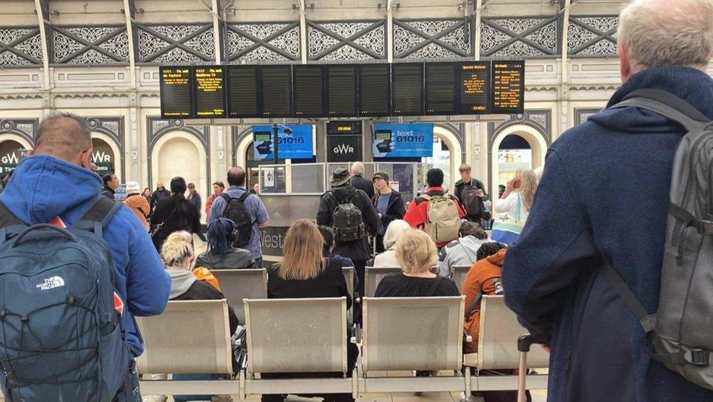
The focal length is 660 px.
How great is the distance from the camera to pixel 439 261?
5.90 metres

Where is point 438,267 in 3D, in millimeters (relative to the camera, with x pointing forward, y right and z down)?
(5494, 681, 547)

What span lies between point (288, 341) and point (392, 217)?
14.3 feet

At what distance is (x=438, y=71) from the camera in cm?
1099

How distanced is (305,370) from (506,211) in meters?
2.55

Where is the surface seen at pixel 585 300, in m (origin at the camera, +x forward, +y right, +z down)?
(1.42, 0.49, 0.21)

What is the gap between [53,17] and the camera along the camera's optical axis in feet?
61.2

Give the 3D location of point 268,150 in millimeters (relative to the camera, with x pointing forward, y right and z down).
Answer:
(12995, -1731, -984)

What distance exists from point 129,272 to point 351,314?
267cm

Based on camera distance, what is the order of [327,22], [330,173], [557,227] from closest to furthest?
[557,227]
[330,173]
[327,22]

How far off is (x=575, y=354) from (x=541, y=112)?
18544 mm

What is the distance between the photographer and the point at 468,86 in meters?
11.1

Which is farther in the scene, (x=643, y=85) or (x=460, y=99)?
(x=460, y=99)

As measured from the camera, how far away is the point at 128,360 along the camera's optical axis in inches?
82.7

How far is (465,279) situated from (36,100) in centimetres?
1811

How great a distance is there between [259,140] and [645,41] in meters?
11.8

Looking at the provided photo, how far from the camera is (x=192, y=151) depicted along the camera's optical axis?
19.3 meters

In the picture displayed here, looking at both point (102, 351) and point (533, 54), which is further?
point (533, 54)

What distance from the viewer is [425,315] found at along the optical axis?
3564mm

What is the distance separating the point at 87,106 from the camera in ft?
62.2

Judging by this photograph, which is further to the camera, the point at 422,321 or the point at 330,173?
the point at 330,173

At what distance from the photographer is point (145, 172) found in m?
18.9

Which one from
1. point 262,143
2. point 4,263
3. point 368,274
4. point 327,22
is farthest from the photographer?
point 327,22
